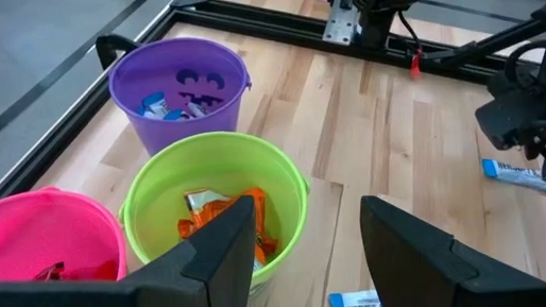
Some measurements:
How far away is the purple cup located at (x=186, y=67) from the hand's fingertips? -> It's 0.383 m.
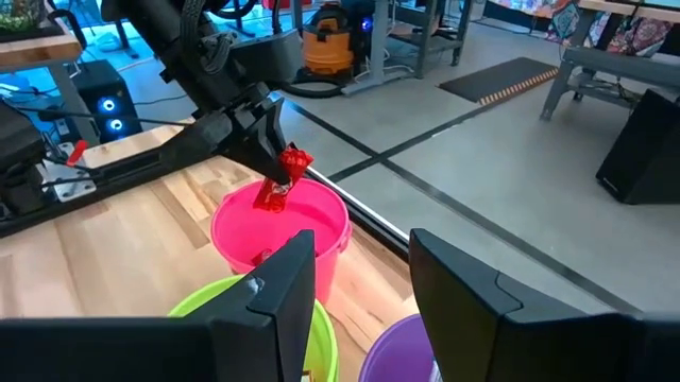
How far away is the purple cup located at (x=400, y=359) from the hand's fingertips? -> It's 0.236 m.
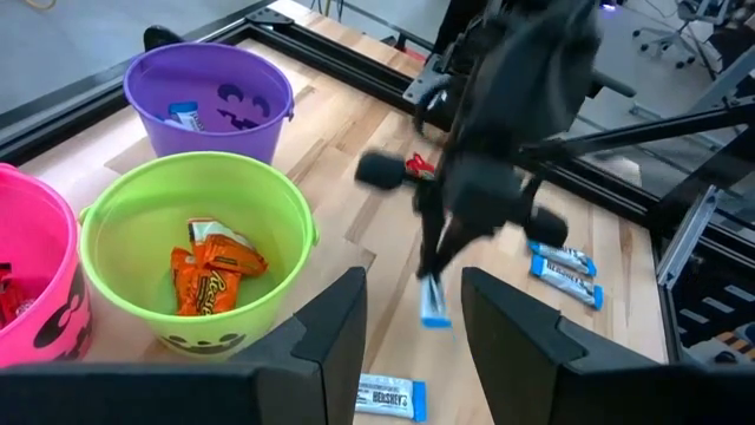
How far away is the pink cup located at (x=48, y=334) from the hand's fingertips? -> It's 0.255 m.
